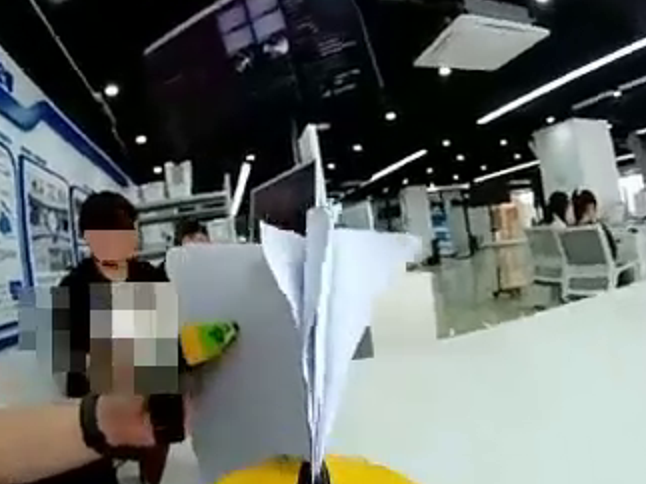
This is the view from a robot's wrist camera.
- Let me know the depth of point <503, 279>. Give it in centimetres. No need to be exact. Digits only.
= 503
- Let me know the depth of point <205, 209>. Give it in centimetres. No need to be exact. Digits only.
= 483
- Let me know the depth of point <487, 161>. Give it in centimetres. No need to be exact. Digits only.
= 532
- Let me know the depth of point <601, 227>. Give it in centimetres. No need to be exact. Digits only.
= 245
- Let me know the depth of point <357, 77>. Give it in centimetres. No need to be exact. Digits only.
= 81
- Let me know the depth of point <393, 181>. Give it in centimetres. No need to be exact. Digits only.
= 524
